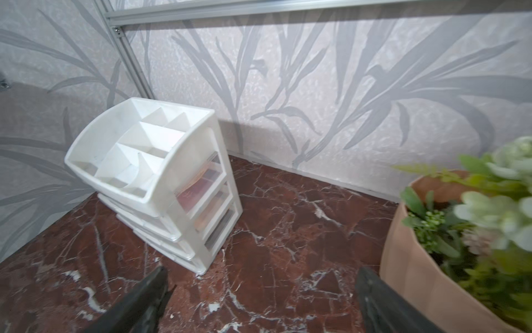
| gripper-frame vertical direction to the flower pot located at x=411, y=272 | down |
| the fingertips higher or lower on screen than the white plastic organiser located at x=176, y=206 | lower |
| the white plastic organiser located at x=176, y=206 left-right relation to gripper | left |
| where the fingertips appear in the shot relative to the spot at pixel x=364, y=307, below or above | above |
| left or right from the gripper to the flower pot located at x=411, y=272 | right |
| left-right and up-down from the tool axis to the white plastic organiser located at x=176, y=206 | left: 12.9 cm; down: 8.9 cm |
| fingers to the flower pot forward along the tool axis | 9.1 cm |
